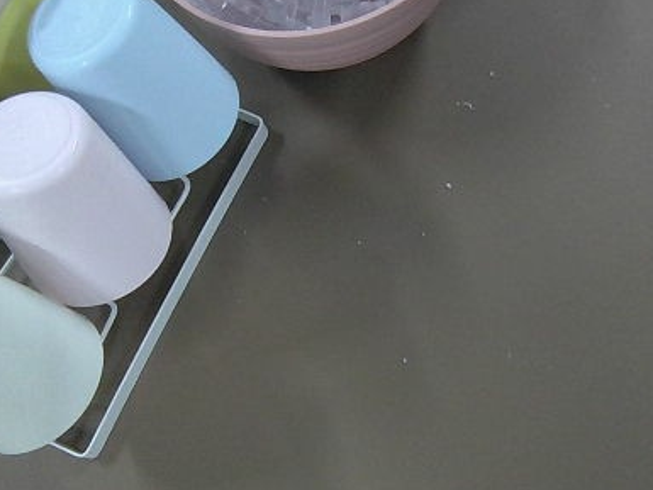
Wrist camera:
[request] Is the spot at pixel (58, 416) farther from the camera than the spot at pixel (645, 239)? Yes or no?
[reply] no
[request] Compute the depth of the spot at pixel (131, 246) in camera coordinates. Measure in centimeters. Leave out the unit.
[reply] 38.8
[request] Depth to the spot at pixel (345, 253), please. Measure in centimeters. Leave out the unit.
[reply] 47.4
